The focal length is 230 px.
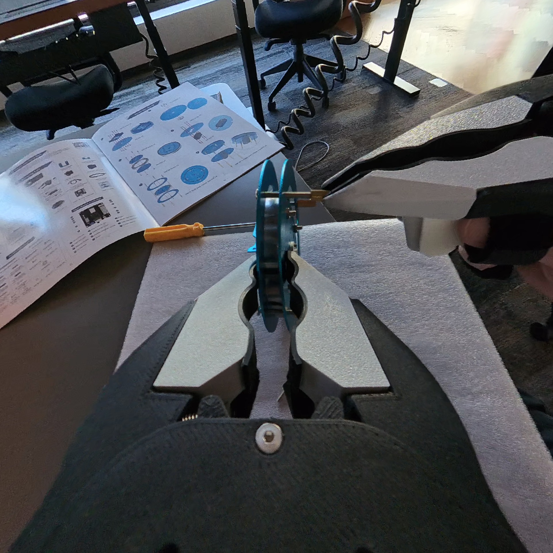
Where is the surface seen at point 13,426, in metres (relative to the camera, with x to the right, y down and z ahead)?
(-0.224, 0.127, 0.197)

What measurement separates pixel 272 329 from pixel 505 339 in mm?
1056

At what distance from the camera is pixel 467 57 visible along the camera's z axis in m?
1.755

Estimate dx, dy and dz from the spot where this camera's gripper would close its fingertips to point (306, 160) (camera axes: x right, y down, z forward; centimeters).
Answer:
(18.3, -69.4, 126.8)

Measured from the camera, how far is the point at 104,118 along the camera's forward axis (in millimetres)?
2032

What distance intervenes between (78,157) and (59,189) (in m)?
0.077

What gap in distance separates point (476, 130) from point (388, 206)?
0.178 ft

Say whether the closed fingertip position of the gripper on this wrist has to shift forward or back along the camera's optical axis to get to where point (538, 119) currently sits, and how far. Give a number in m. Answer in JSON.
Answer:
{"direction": "back", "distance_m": 0.042}

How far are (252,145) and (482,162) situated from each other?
317mm

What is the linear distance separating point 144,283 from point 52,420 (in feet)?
0.443

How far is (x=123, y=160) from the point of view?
36.3cm

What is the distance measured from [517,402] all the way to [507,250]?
0.126 metres

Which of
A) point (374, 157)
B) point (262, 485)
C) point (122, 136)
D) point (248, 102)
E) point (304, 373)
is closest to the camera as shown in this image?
point (262, 485)

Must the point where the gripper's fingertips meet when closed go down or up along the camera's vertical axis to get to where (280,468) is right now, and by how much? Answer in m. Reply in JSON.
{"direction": "down", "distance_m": 0.052}

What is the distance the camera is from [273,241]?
0.117m

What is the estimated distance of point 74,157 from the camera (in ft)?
1.195

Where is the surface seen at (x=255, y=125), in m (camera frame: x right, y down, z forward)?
(-0.034, -0.248, 0.381)

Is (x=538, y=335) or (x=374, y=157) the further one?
(x=538, y=335)

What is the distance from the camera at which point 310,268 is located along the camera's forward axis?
0.382ft

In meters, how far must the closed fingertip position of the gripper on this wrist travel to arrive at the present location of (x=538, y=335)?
1.118

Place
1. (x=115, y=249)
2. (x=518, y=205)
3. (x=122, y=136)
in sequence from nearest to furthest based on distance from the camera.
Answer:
(x=518, y=205) < (x=115, y=249) < (x=122, y=136)

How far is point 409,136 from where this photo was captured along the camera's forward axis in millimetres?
120

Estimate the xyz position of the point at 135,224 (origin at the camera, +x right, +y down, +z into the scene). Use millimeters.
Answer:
(-174, -64, 286)

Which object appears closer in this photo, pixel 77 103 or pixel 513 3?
pixel 77 103

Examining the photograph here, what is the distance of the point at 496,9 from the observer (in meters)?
2.083

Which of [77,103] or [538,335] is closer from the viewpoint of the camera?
[538,335]

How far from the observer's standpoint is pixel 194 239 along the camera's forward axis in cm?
27.2
